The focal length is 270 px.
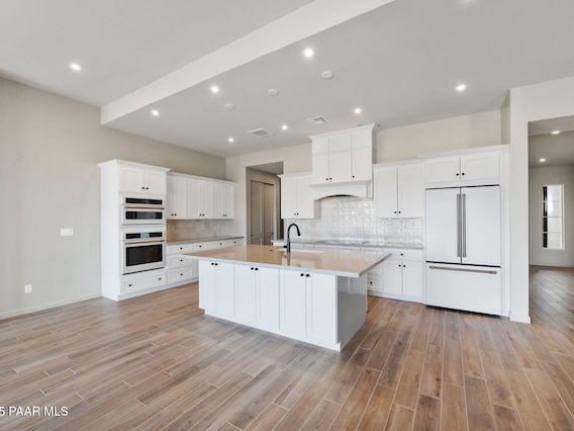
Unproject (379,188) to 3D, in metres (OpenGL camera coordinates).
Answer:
(1.59, 0.46, -4.57)

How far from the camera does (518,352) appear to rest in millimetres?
2543

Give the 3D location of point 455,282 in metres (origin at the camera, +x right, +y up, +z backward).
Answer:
(2.35, -0.93, -3.70)

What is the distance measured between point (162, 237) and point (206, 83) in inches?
114

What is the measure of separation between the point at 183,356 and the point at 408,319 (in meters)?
2.69

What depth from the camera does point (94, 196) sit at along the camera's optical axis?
4490 mm

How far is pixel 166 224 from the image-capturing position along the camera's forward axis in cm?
527

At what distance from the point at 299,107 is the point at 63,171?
12.1 ft

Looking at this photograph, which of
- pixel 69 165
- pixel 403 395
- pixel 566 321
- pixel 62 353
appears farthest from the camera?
pixel 69 165

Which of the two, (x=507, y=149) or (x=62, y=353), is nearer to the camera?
(x=62, y=353)

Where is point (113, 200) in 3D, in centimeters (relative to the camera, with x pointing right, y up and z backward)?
(-275, 24, -431)

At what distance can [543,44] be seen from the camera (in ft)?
8.09

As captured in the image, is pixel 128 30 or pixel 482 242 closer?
pixel 128 30

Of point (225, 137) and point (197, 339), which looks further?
point (225, 137)

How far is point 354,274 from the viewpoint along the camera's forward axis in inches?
85.3

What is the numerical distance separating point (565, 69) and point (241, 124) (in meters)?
4.20

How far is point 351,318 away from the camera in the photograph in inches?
113

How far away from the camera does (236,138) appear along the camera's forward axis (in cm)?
536

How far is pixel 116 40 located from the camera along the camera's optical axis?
282cm

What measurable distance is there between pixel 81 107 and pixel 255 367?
4704 millimetres

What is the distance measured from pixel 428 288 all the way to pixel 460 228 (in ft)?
3.20

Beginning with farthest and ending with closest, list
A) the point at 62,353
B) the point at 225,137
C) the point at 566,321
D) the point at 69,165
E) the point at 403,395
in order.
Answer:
the point at 225,137
the point at 69,165
the point at 566,321
the point at 62,353
the point at 403,395

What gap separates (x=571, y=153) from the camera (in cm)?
565
